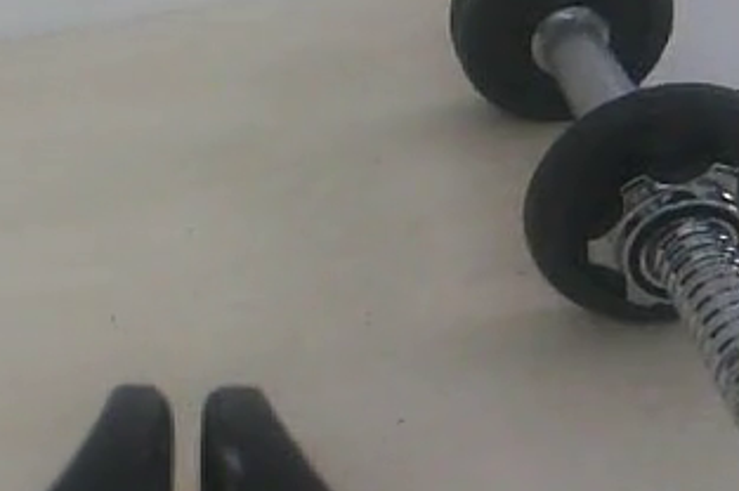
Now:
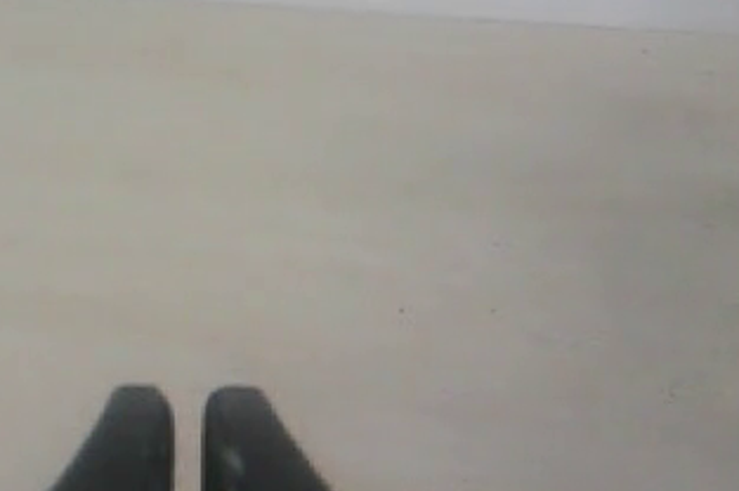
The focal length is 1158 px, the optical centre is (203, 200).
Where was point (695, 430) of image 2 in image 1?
[390, 351]
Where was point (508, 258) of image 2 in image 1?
[200, 236]
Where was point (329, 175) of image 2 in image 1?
[16, 200]
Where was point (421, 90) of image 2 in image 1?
[93, 95]
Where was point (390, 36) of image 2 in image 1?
[55, 49]
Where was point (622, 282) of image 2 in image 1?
[305, 230]
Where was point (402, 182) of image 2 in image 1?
[88, 189]
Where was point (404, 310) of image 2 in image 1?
[109, 313]
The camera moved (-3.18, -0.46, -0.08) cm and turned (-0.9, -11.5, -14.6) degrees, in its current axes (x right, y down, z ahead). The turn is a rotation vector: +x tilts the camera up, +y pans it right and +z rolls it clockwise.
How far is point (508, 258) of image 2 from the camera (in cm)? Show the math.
Same point in image 1: (200, 236)
Lens distortion: small
Corrected for the turn = (200, 236) rotated by (0.9, 11.5, 14.6) degrees = (426, 246)
Shift in x = 426 − 508 = -82 px
Pixels from centre = 426 − 203 = 223 px
Depth = (focal length × move right − pixels from centre × move ahead) ÷ shift = (1158 × (-3.18) − 223 × (-0.08)) ÷ (-82) = (-3682.44 − (-17.84)) ÷ (-82) = -3664.6 ÷ (-82) = 44.7 cm
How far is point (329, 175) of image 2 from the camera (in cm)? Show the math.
Same point in image 1: (16, 200)
Lens distortion: small
Corrected for the turn = (16, 200) rotated by (0.9, 11.5, 14.6) degrees = (256, 165)
Shift in x = 256 − 329 = -73 px
Pixels from centre = 256 − 203 = 53 px
Depth = (focal length × move right − pixels from centre × move ahead) ÷ shift = (1158 × (-3.18) − 53 × (-0.08)) ÷ (-73) = (-3682.44 − (-4.24)) ÷ (-73) = -3678.2 ÷ (-73) = 50.4 cm
